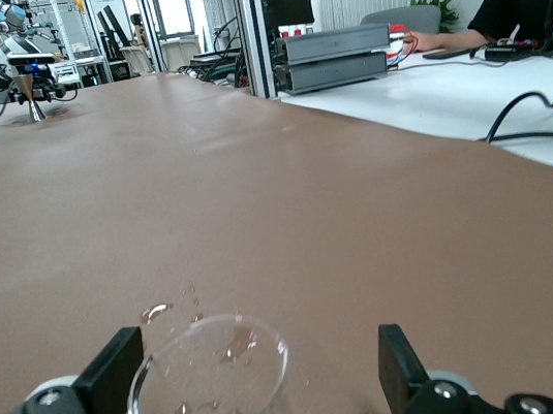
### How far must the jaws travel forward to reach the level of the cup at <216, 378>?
3 centimeters

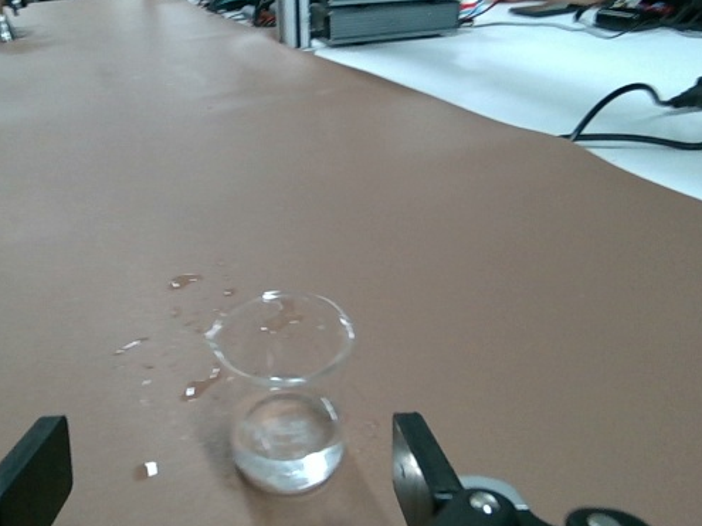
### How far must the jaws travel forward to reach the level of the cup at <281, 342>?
12 centimeters

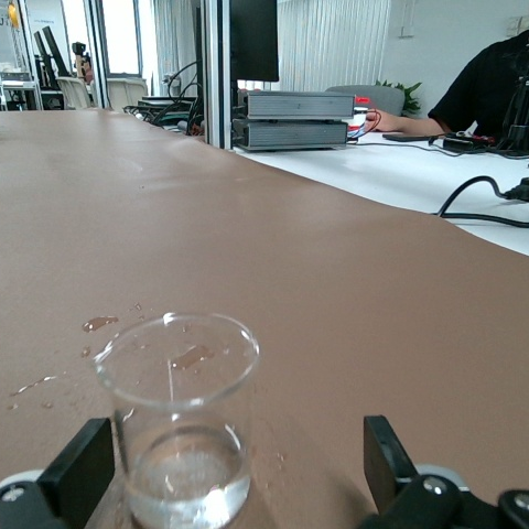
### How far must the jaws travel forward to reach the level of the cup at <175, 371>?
5 centimeters

